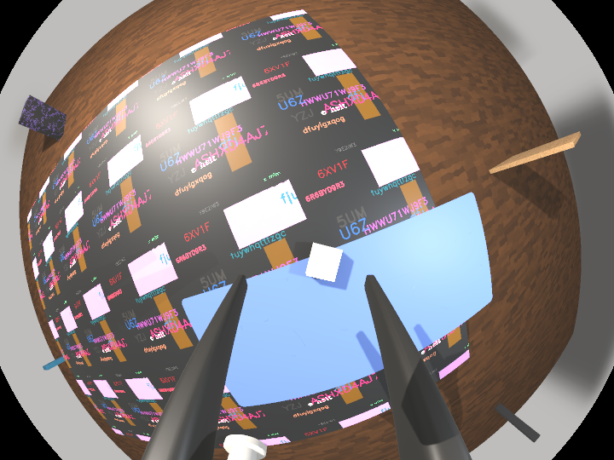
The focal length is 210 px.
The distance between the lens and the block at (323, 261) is 248 mm.
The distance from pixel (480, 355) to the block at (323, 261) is 2152 mm.
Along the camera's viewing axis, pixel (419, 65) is 1223 mm out.
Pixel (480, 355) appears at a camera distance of 1196 mm.
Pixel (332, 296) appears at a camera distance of 269 mm.
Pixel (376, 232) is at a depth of 273 mm.
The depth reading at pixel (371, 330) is 270 mm.
